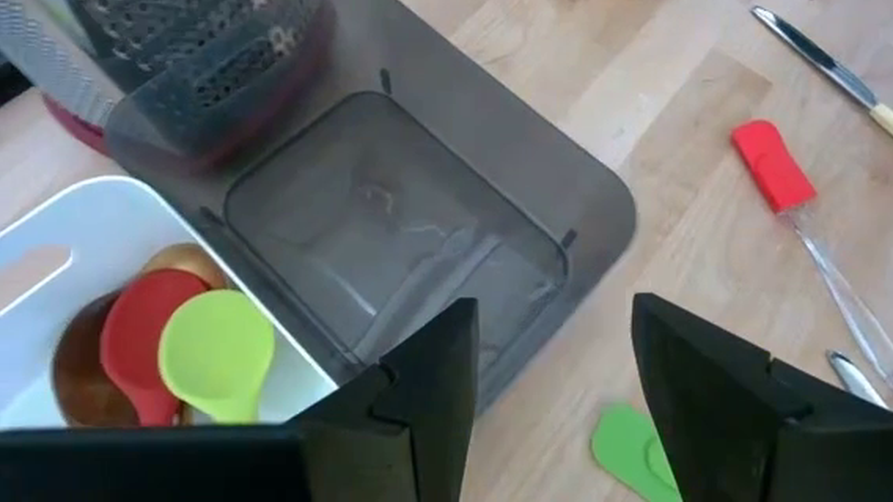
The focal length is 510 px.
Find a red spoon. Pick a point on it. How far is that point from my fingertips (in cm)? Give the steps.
Where the fingertips would meet: pixel (551, 313), depth ≈ 11.0 cm
Red spoon: pixel (146, 335), depth ≈ 21.6 cm
Forward = object depth − fingertip depth = 21.6 − 11.0 = 10.6 cm
Right of the fingertips ≈ -16.3 cm
Down from the fingertips ≈ 2.9 cm
Total distance = √(forward² + right² + down²) = √(10.6² + (-16.3)² + 2.9²) = 19.7 cm
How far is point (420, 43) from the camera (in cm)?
24.4
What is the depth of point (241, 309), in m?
0.202
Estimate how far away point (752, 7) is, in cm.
36.0
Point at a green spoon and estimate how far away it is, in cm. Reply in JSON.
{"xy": [219, 351], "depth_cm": 19.6}
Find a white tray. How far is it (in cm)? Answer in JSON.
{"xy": [36, 273], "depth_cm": 20.0}
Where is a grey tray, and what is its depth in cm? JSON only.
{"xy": [407, 235], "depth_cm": 27.7}
